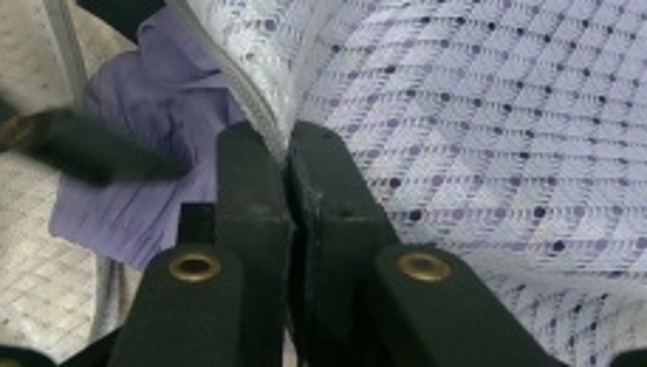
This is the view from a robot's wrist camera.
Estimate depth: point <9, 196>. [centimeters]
About 19.2cm.
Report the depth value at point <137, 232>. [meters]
About 0.156m.
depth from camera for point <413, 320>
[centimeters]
About 6.5cm.
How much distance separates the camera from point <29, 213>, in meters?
About 0.193m.
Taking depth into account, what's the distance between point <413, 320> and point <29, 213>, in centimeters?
About 16.7cm.
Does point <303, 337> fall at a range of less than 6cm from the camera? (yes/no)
No.
